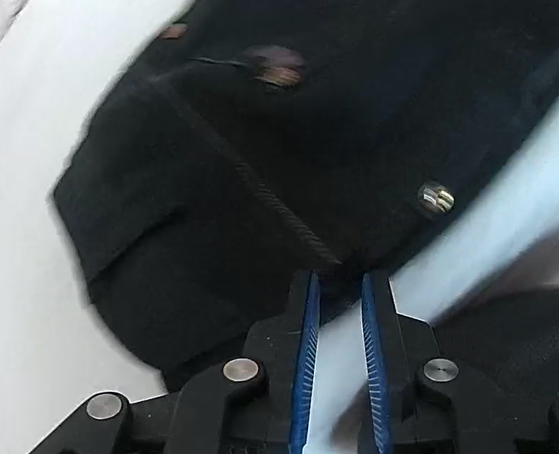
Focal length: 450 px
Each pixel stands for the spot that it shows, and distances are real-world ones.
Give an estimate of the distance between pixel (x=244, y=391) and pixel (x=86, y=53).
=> 534 millimetres
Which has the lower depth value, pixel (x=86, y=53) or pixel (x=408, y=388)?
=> pixel (x=408, y=388)
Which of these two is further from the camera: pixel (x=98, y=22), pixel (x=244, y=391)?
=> pixel (x=98, y=22)
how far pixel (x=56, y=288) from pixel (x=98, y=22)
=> 357 millimetres
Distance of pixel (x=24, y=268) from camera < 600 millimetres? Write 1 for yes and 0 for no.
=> 1
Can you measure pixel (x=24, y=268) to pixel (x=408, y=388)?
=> 421 millimetres
